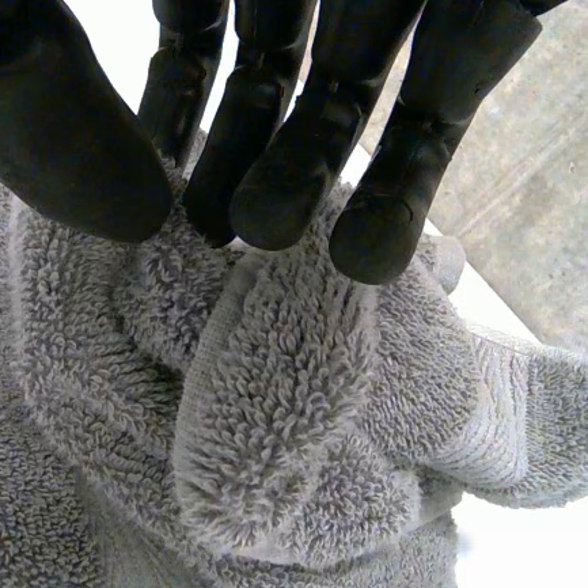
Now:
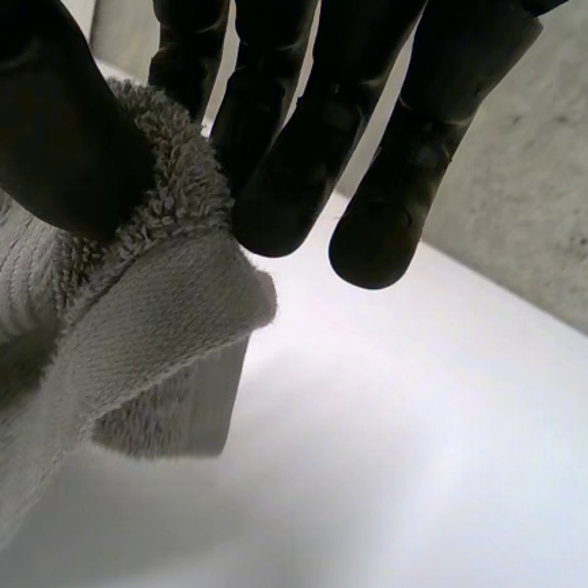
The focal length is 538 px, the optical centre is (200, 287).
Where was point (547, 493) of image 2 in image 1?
[543, 529]
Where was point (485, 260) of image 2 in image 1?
[544, 325]
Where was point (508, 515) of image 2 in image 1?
[504, 530]
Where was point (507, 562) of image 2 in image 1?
[492, 564]
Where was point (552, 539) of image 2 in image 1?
[535, 564]
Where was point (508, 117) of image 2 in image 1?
out of view
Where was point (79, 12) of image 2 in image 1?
out of view
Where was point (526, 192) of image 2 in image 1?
out of view
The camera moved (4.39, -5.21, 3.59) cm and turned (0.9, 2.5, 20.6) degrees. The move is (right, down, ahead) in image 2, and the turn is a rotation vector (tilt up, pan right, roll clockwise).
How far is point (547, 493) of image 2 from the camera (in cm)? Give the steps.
Same point in image 1: (543, 529)
Lens distortion: too large to triangulate
Depth ≈ 35.1 cm
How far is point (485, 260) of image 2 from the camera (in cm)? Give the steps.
Same point in image 1: (544, 325)
Lens distortion: small
Without the rotation = (544, 325) rotated by (-0.9, -2.5, -20.6) degrees = (505, 216)
Parallax in y = 216 - 260 = -44 px
Pixels from centre = 216 - 287 = -71 px
Depth = (focal length · move down - pixels from centre · move ahead) / parallax = (538 · (-5.21) - (-71) · 3.59) / (-44) = (-2802.98 - (-254.89)) / (-44) = -2548.09 / (-44) = 57.9 cm
